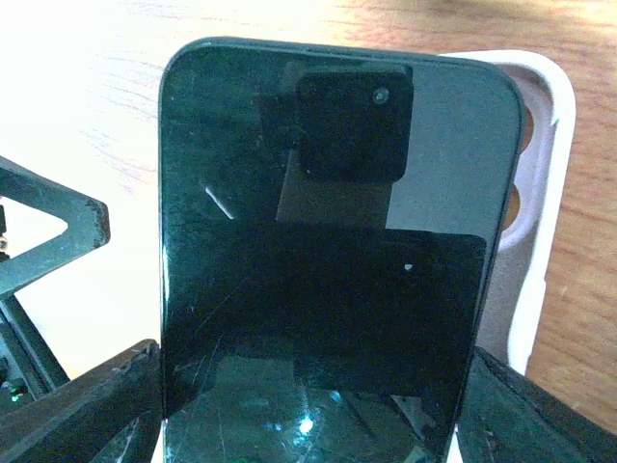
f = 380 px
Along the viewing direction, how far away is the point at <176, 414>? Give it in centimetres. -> 8.8 centimetres
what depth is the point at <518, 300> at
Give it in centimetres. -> 9.1 centimetres
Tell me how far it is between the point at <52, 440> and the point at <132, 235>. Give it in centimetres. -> 16.0 centimetres
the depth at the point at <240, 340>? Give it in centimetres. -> 8.4 centimetres
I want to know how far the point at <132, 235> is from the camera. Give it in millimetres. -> 205 millimetres
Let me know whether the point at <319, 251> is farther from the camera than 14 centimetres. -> nope
